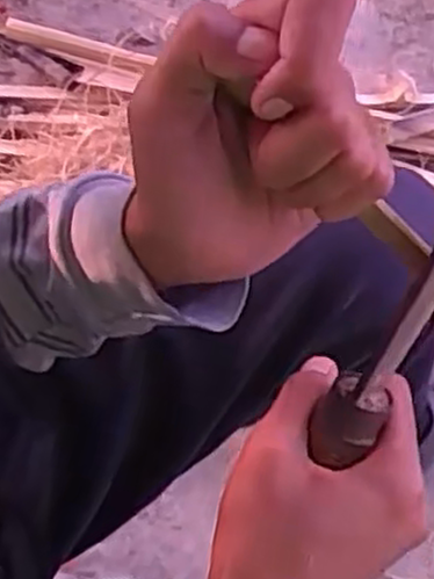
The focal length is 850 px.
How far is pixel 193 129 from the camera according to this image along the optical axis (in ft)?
0.921

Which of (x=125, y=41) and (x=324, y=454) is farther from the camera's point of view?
(x=125, y=41)

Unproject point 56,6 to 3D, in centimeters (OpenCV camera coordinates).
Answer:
(-24.5, -43.2, 127.0)

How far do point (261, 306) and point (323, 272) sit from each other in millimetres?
43

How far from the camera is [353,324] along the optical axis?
0.507 meters

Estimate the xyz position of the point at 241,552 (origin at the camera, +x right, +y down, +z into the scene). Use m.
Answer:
(0.010, 0.105, 0.353)

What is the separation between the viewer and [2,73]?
1196mm

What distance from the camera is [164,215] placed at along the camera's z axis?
304 millimetres

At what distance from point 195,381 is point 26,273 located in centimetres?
17.3

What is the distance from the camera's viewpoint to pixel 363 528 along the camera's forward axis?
354 millimetres

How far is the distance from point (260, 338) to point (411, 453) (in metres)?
0.159

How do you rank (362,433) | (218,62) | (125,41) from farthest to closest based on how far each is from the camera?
(125,41) → (362,433) → (218,62)

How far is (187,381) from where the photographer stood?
1.737 feet

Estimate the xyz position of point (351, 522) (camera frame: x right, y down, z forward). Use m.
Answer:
(0.054, 0.094, 0.355)

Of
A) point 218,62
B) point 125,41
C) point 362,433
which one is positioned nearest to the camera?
point 218,62

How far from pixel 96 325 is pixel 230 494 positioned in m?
0.093

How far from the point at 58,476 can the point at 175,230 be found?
0.275 meters

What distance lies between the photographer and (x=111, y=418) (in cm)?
53.3

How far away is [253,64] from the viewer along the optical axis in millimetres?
264

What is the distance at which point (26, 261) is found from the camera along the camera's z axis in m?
0.382

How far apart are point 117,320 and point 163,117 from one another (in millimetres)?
128

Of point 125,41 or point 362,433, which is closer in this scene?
point 362,433
